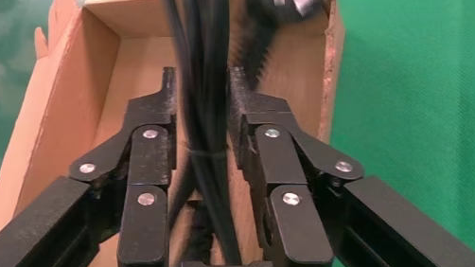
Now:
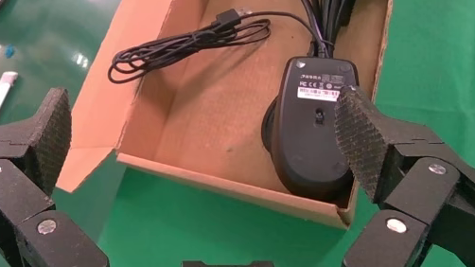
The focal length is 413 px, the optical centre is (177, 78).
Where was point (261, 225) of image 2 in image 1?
out of view
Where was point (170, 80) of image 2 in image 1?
hidden
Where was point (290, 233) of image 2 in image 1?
out of view
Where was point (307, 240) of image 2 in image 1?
out of view
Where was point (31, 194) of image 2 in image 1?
on the gripper
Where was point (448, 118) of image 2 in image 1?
out of view
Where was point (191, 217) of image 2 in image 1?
out of view
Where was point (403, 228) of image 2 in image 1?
on the gripper
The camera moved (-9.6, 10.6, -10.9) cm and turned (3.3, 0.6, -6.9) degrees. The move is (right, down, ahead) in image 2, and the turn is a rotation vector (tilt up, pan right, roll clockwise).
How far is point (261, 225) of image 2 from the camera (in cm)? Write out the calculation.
Match in image 1: out of view, so can't triangulate
Depth by eye ≈ 32.9 cm
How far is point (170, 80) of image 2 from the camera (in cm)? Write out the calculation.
Match in image 1: hidden, so can't triangulate
Depth by eye ≈ 40.7 cm
